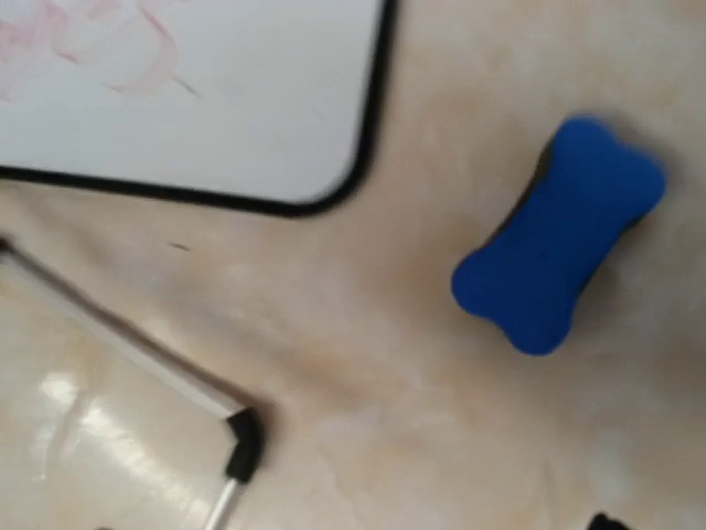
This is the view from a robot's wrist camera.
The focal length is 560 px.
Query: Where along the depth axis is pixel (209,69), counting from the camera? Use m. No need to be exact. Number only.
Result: 0.21
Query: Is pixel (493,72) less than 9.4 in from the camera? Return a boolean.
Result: true
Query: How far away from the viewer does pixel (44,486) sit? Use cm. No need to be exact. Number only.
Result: 21
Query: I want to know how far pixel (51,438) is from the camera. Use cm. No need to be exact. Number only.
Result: 21
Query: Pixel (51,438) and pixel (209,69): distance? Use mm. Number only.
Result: 166
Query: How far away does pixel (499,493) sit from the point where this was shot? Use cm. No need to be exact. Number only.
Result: 18
